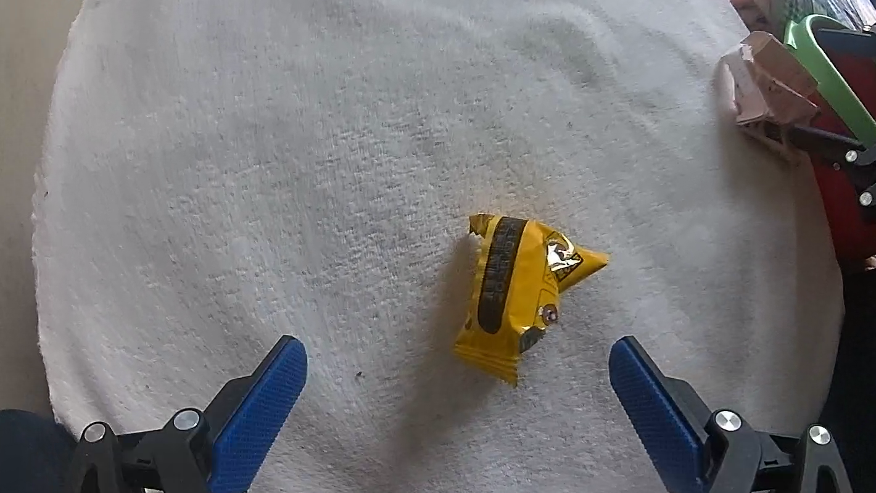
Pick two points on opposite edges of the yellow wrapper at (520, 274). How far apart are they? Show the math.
Physical span ≈ 5.0 cm
Edge pixels: (474, 366), (546, 225)
Span in the image = √((546 - 474)² + (366 - 225)²) = 158 px
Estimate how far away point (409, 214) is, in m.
0.150
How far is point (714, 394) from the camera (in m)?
0.157
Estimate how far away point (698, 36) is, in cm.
20.2
